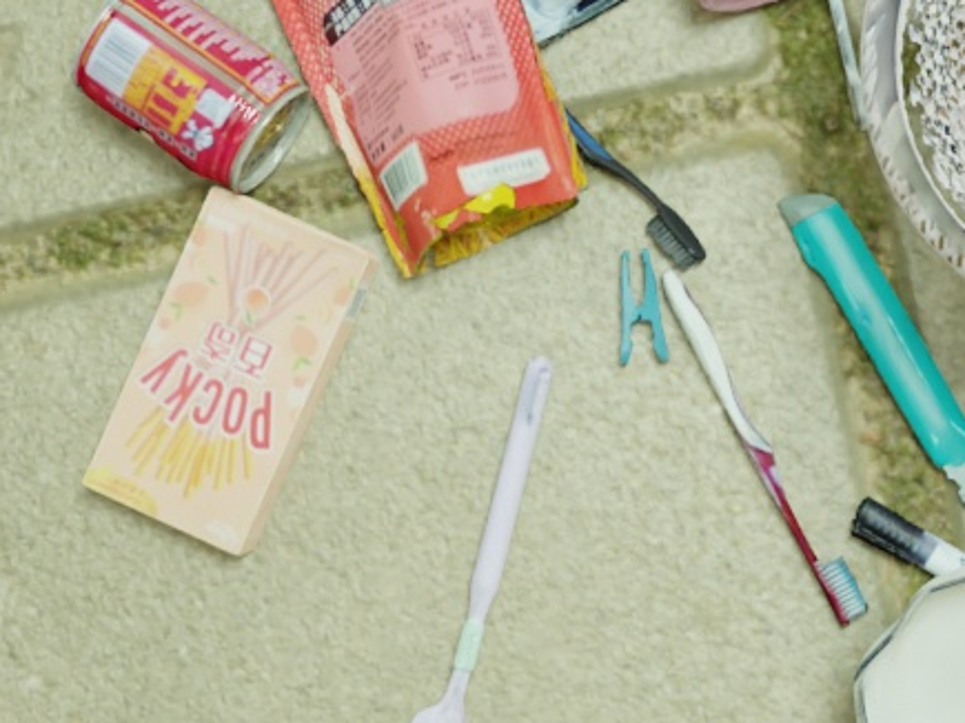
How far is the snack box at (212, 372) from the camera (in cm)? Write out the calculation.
Opposite edges: (296, 218), (161, 523)
Physical span ≈ 15.9 cm
Span in pixels = √((296 − 161)² + (523 − 218)²) = 334 px
Focal length ≈ 2040 px
Distance = focal length × physical span ÷ span in pixels = 2040 × 15.9 ÷ 334 = 97.1 cm
